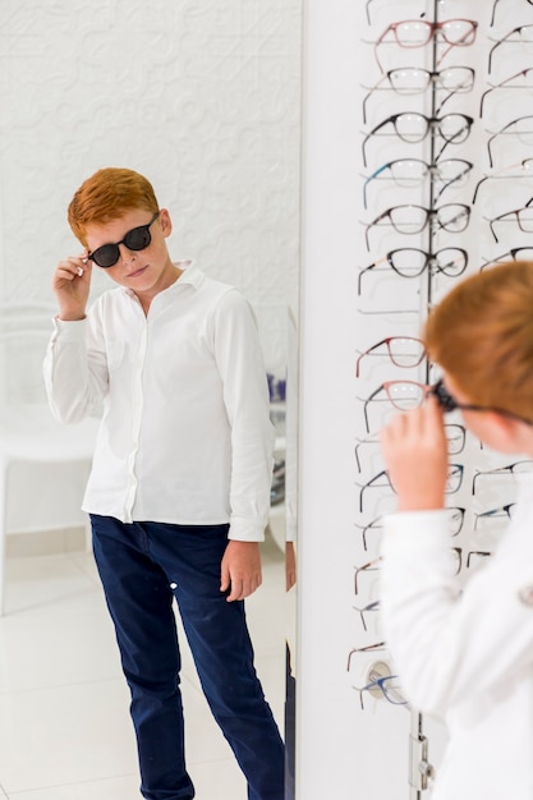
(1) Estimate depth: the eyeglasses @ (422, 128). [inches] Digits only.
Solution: 89.9
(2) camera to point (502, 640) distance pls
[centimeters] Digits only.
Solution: 180.5
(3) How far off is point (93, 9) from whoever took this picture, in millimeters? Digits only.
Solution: 2366
